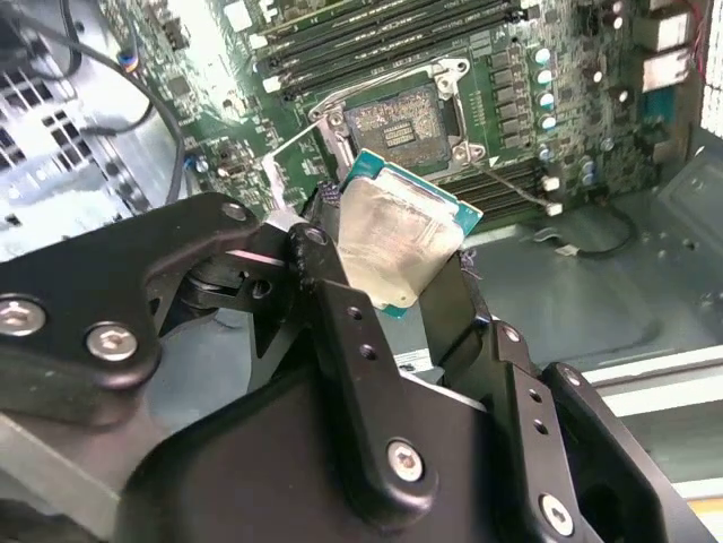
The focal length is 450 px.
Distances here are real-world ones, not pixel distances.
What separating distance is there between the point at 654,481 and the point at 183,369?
302mm

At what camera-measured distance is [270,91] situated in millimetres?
259

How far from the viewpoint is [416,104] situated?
277 mm

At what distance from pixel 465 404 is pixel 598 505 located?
0.111 feet

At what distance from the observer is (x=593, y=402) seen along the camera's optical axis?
10.5cm

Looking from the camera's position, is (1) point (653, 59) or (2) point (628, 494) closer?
(2) point (628, 494)

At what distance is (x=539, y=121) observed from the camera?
0.28 m

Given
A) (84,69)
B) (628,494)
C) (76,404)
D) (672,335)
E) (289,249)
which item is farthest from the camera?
(84,69)

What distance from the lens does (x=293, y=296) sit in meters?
0.10

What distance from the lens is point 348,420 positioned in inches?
2.60

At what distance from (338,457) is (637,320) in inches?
8.73

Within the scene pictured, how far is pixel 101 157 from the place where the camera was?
31.4cm

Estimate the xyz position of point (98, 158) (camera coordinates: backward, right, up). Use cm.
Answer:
(-31.2, -18.3, 7.8)

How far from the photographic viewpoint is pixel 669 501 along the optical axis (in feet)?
0.27

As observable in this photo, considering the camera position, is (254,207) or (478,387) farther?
(254,207)

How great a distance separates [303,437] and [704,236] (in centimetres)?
24.8

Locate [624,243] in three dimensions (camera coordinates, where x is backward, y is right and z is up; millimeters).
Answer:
(-275, 164, 16)

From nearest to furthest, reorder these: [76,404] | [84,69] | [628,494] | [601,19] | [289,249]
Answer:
1. [76,404]
2. [628,494]
3. [289,249]
4. [601,19]
5. [84,69]

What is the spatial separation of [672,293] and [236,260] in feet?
0.78

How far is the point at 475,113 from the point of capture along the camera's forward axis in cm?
28.3

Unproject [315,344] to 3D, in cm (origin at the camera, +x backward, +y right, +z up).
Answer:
(-8.4, -0.8, -1.4)

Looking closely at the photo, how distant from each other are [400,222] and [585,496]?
8.7cm

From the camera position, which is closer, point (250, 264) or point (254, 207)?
point (250, 264)
